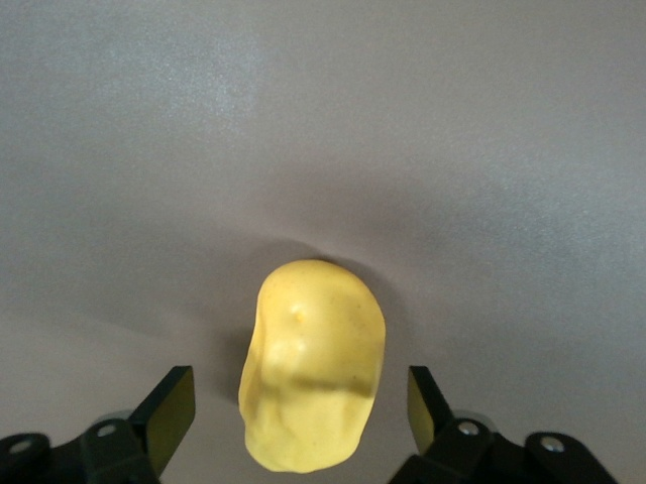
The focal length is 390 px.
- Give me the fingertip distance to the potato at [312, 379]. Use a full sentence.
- Measured at the fingertips, my distance to the potato at [312, 379] is 3.0 centimeters.
